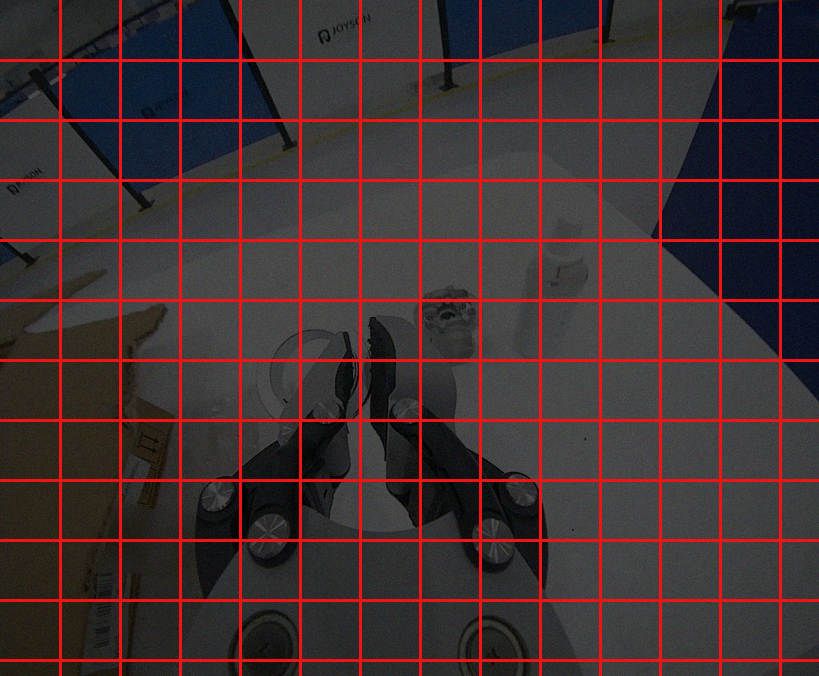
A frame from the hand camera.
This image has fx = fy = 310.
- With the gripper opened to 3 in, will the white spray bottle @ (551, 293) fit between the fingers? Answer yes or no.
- Yes.
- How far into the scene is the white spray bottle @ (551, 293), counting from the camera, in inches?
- Close to 8.2 in.
